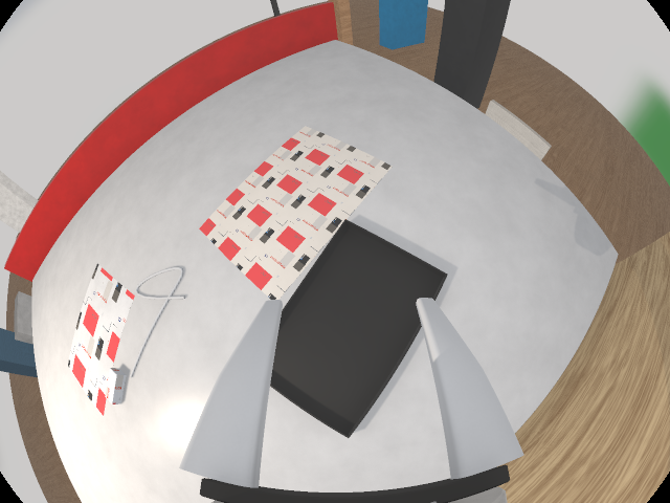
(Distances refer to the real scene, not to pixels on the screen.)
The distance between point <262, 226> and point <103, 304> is 16.7 in.
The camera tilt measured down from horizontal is 67°.
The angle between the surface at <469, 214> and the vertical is 90°.
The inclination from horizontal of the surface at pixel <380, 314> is 0°.
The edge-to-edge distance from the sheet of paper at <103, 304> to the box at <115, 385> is 0.9 in.
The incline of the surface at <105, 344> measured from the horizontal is 0°.
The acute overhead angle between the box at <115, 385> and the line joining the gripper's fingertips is 74°.
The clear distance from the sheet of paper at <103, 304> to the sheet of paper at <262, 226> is 7.6 in.
